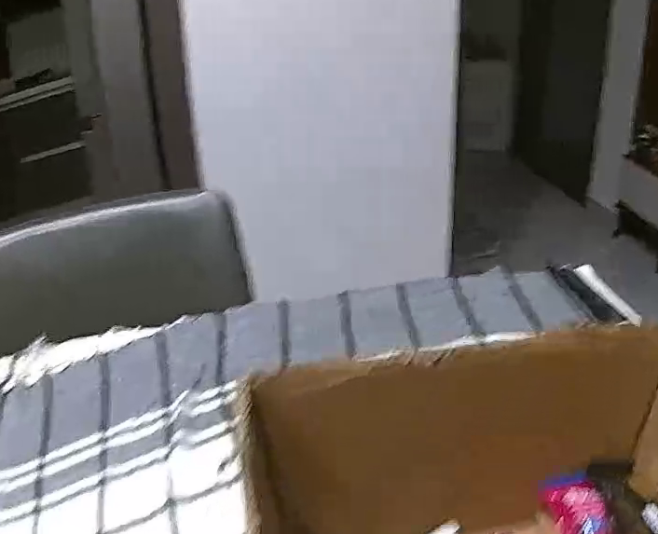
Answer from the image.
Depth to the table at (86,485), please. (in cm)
40.0 centimeters.
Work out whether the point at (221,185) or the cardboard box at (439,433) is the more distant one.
The point at (221,185).
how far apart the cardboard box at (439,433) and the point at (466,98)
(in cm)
335.8 centimeters.
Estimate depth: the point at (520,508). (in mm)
317 millimeters.
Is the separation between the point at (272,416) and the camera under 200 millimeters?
No.
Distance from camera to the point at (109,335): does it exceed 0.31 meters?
Yes.
